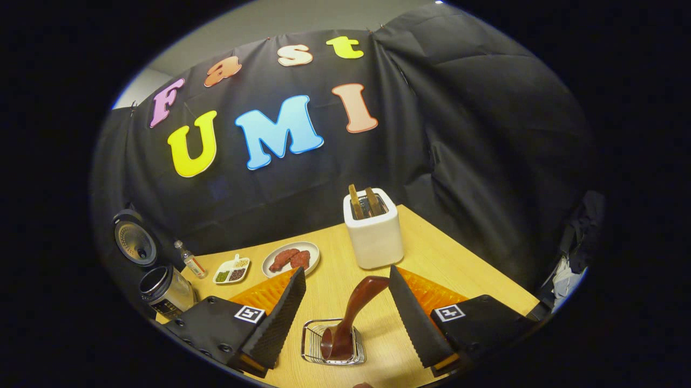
<question>Is the gap between the camera and the small divided dish at (231, 270) smaller than 300 millimetres? Write 1 for yes and 0 for no.</question>
<answer>0</answer>
<question>From the camera, how far is the wooden table at (432, 253) (millimeters)? A rough figure will do. Tell me briefly.</question>
<answer>That's 388 millimetres.</answer>
<question>Find the distance between the surface at (276, 106) and the camera. Answer in millimeters. A rough figure will do. Tell me briefly.</question>
<answer>It's roughly 656 millimetres from the lens.</answer>
<question>The surface at (307, 118) is it farther from camera than the surface at (474, 274)? Write 1 for yes and 0 for no.</question>
<answer>1</answer>
<question>Please report the distance between the lens and the surface at (268, 259). Answer in millimeters. A rough figure will do. Tell me briefly.</question>
<answer>Roughly 510 millimetres.</answer>
<question>Calculate the distance from the wooden table at (432, 253) to the small divided dish at (231, 270). Answer in millimeters. A rough figure will do. Tell me briefly.</question>
<answer>~669 millimetres</answer>
<question>Camera-to-surface at (417, 224) range (millimeters)? A rough figure will do. Tell me briefly.</question>
<answer>535 millimetres from the camera.</answer>
<question>Can you tell how far the surface at (386, 204) is from the camera (millimeters)? A rough figure will do. Tell me briefly.</question>
<answer>It's 404 millimetres away.</answer>
